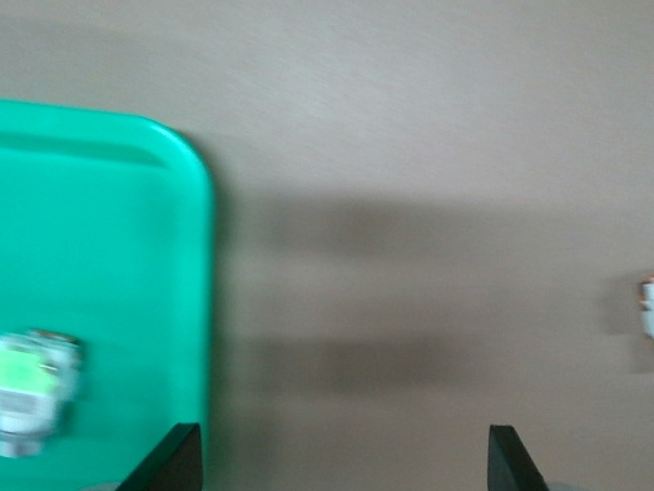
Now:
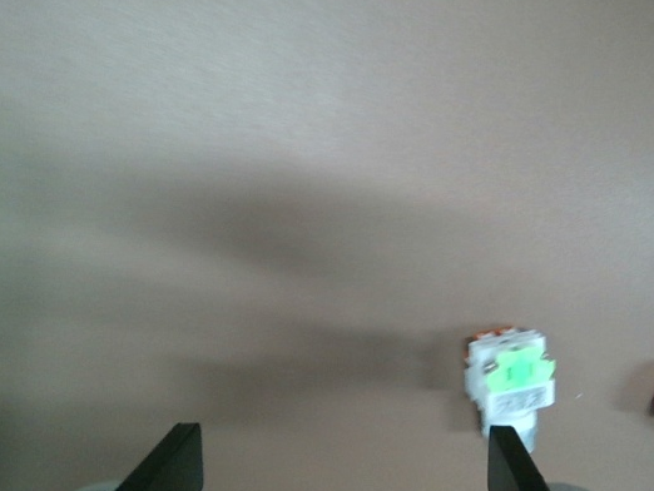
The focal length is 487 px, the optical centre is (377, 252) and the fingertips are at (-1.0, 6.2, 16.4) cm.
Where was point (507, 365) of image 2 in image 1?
out of view
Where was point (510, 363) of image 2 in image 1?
out of view
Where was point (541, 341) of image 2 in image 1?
out of view
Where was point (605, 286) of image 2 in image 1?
out of view
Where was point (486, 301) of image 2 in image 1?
[653, 247]
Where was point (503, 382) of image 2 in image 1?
out of view
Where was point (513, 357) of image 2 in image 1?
out of view
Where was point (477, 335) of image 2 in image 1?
[650, 278]
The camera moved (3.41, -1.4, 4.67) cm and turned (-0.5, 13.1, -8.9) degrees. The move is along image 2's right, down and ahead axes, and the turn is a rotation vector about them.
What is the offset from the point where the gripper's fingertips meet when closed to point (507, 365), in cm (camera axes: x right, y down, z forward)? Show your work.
Same point in image 1: out of view, so can't triangulate
Estimated depth ≈ 25.9 cm
Right of the camera = (x - centre x) * depth / focal length = (507 - 377) * 25.9 / 487 = 6.9 cm
Down from the camera = (y - centre y) * depth / focal length = (365 - 252) * 25.9 / 487 = 6.0 cm
Offset = (right, down, depth) - fingertips = (6.9, 6.0, 25.9) - (-1.0, 6.2, 16.4) = (7.9, -0.2, 9.5) cm
If I closed now, would that point be between the fingertips? no
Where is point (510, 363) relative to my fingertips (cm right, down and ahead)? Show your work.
Same point in image 1: out of view, so can't triangulate
Estimated depth ≈ 25.9 cm
Right of the camera = (x - centre x) * depth / focal length = (510 - 377) * 25.9 / 487 = 7.1 cm
Down from the camera = (y - centre y) * depth / focal length = (363 - 252) * 25.9 / 487 = 5.9 cm
Offset = (right, down, depth) - fingertips = (7.1, 5.9, 25.9) - (-1.0, 6.2, 16.4) = (8.1, -0.3, 9.5) cm
If I closed now, would that point be between the fingertips? no
